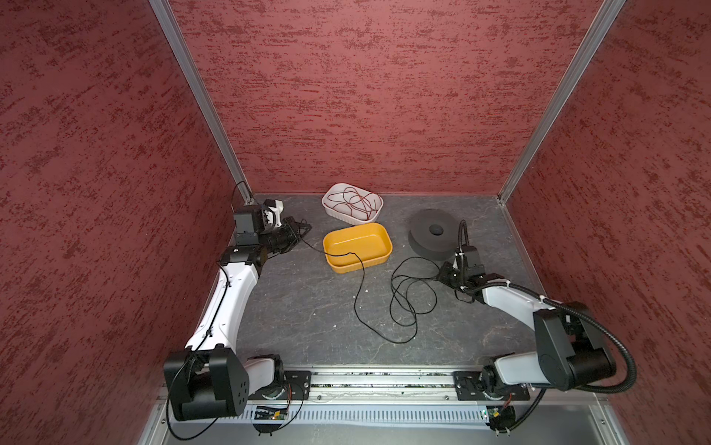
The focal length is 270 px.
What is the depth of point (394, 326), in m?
0.872
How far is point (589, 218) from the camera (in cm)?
80.2
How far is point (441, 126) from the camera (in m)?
0.992
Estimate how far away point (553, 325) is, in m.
0.452
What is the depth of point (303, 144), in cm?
106.3
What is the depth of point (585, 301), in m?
0.816
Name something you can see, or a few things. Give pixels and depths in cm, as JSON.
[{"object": "black cable", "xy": [384, 339], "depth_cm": 83.7}, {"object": "aluminium mounting rail", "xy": [337, 383], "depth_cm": 77.2}, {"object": "yellow plastic tray", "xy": [371, 243], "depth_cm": 106.8}]
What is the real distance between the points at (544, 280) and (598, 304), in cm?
23.7
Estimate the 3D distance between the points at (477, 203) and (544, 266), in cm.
36.3
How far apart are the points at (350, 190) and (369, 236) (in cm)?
23.5
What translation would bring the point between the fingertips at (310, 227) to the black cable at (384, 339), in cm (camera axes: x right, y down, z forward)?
22.6, 35.2, 3.6
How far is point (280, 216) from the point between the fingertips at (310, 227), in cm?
10.5
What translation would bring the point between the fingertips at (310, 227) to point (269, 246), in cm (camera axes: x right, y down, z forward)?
-7.3, 4.5, -13.7
